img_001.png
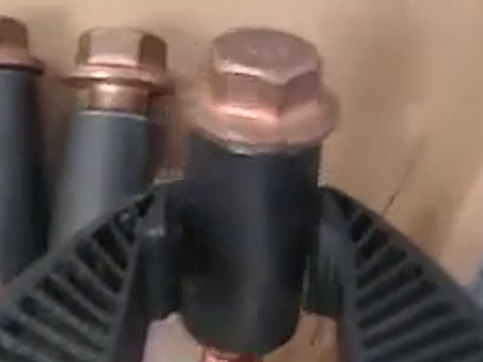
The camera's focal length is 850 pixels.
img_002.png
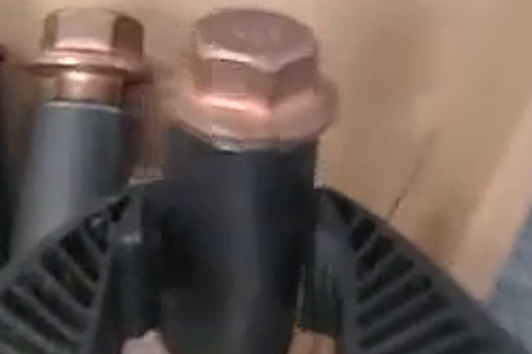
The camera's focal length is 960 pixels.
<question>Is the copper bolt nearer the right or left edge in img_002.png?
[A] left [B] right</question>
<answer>A</answer>
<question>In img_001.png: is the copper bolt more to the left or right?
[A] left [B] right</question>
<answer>A</answer>
